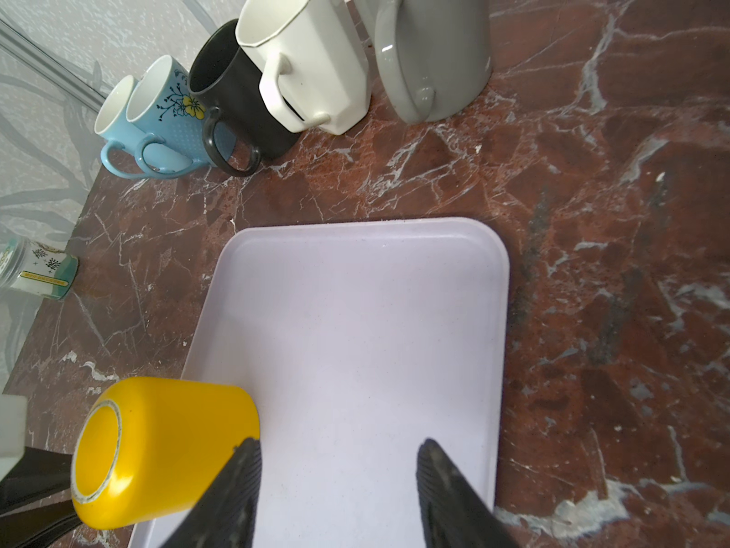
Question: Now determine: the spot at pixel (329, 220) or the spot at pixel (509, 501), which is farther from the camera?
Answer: The spot at pixel (329, 220) is more distant.

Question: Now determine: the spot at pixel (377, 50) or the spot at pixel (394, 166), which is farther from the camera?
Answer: The spot at pixel (394, 166) is more distant.

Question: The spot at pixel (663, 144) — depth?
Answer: Approximately 0.193 meters.

